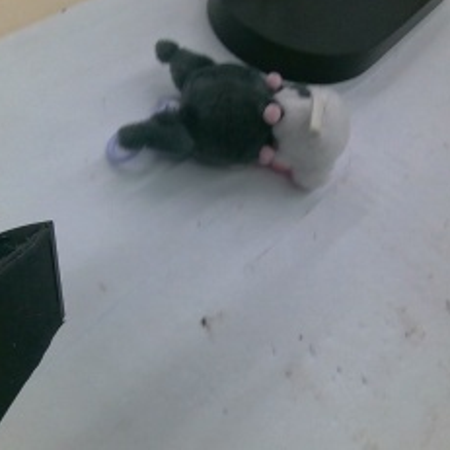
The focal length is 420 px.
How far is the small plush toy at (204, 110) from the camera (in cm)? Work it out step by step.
Physical size ≈ 5.7 cm
Endpoints: (189, 157), (220, 64)
Apparent size = sqrt((220 - 189)^2 + (157 - 64)^2) = 98 px
Distance = focal length * physical size / apparent size = 420 * 5.7 / 98 = 24.4 cm
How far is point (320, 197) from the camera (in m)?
0.272
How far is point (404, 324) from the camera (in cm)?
23.8
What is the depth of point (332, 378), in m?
0.218
